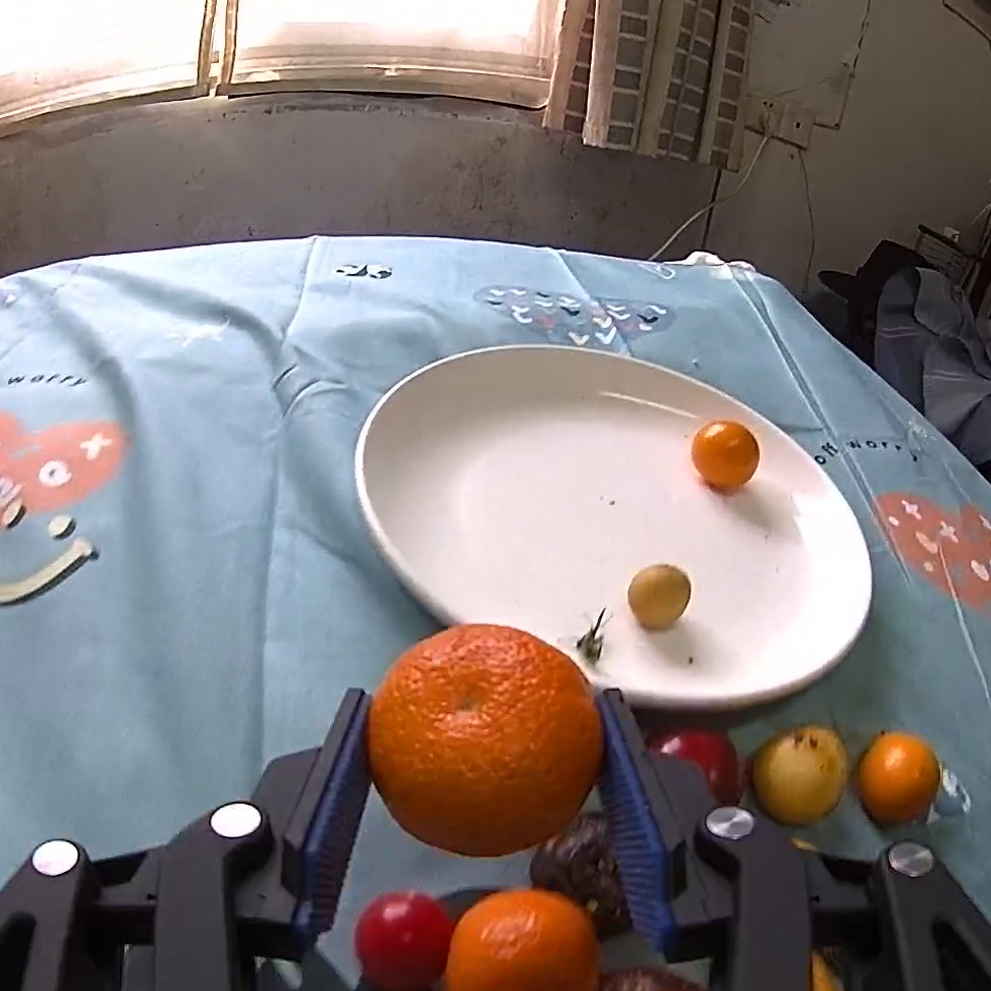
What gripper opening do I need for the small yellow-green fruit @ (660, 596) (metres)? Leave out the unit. 0.028
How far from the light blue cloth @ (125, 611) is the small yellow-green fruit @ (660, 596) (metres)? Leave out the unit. 0.220
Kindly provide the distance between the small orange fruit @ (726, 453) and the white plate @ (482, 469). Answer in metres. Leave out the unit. 0.136
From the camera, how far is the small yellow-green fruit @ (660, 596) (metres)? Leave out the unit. 0.250
